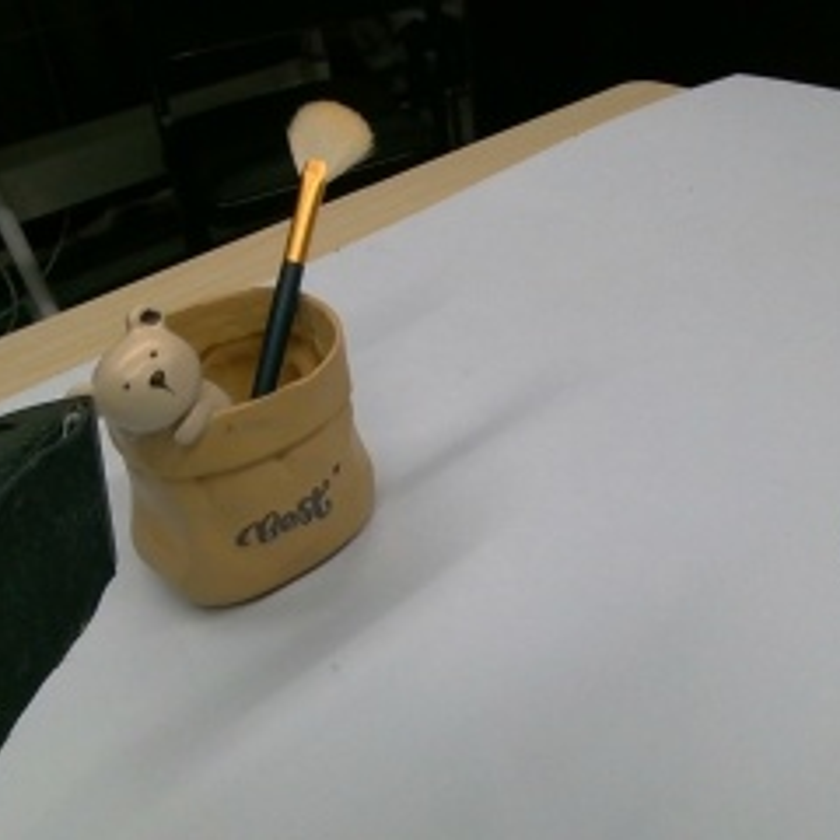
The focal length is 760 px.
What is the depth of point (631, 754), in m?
0.202
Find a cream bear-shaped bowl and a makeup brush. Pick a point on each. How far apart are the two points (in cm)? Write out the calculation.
Cream bear-shaped bowl: at (253, 481), depth: about 22.2 cm
Makeup brush: at (330, 138), depth: about 26.3 cm
Offset across the image: about 11.7 cm
Depth offset = 26.3 - 22.2 = 4.1 cm
Total distance = sqrt(offset across the image^2 + depth offset^2) = sqrt(11.7^2 + 4.1^2) = 12.4 cm
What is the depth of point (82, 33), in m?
1.392
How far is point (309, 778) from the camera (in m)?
0.204
